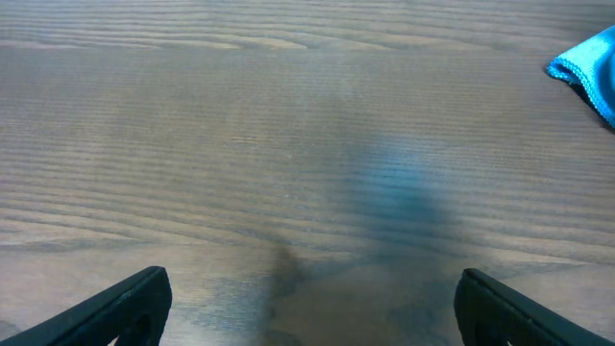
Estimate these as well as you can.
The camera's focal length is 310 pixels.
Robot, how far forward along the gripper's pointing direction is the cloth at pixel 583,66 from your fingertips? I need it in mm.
Around 165 mm.
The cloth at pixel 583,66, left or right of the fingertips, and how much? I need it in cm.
19.8 cm right.
